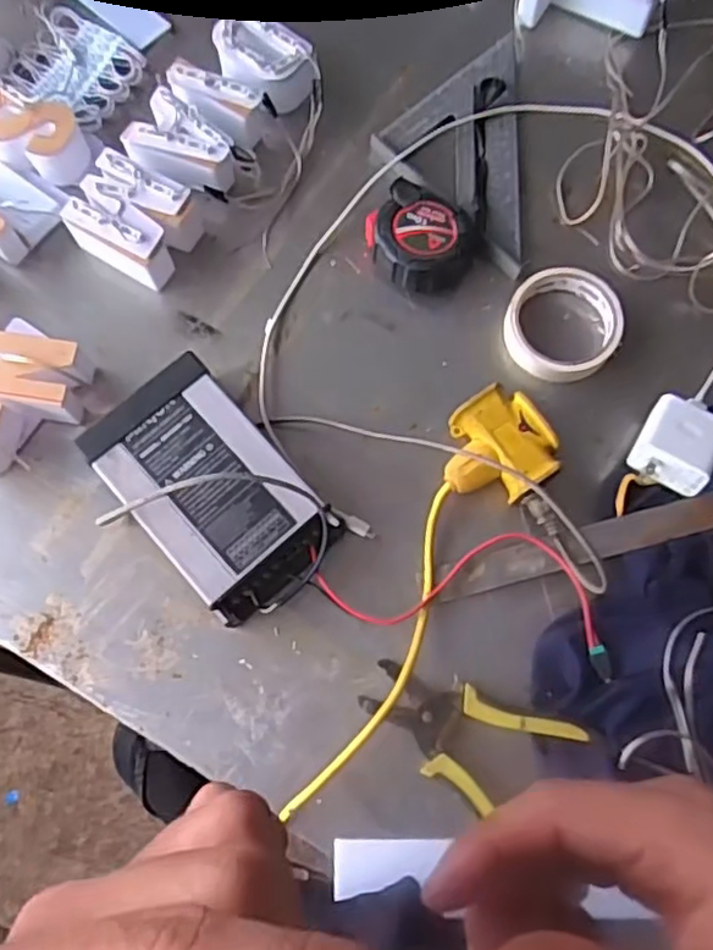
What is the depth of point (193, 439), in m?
0.538
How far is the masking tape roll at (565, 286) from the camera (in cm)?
61.6
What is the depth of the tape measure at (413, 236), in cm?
62.6
